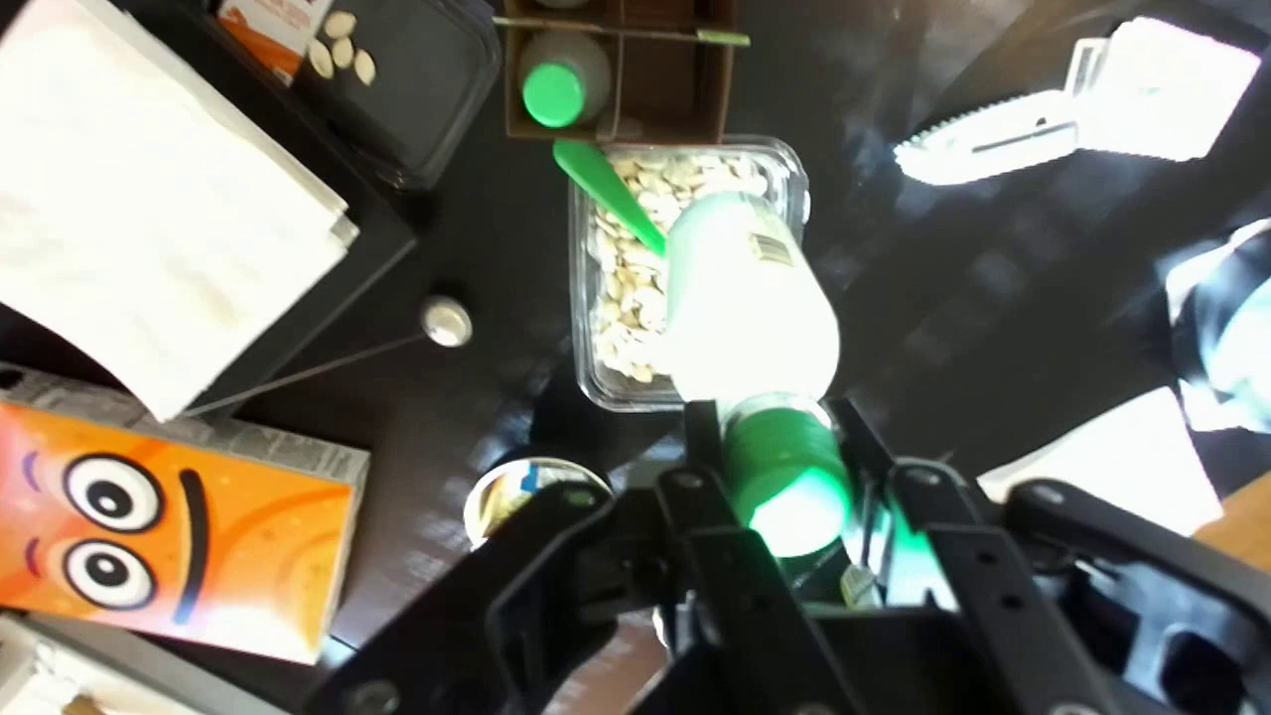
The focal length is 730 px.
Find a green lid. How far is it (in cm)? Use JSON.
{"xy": [553, 90], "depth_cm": 31.8}
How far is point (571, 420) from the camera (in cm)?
58.0
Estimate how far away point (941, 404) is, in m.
0.581
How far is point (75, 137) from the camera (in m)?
0.383
